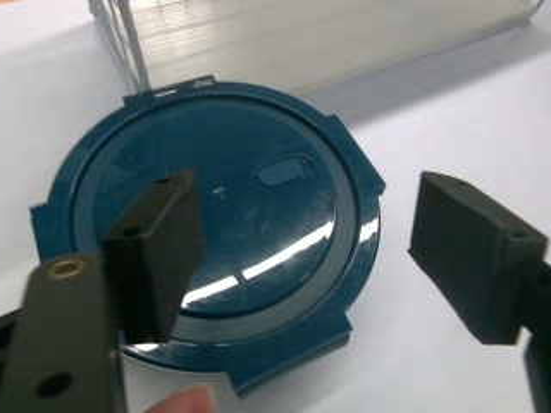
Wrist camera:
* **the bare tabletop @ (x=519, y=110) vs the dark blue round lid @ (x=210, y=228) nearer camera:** the dark blue round lid
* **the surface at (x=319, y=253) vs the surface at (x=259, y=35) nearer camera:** the surface at (x=319, y=253)
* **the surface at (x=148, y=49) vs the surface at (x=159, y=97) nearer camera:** the surface at (x=159, y=97)
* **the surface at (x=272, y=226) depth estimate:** 6.5 inches
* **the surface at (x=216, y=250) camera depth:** 6.2 inches
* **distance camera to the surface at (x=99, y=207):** 6.4 inches
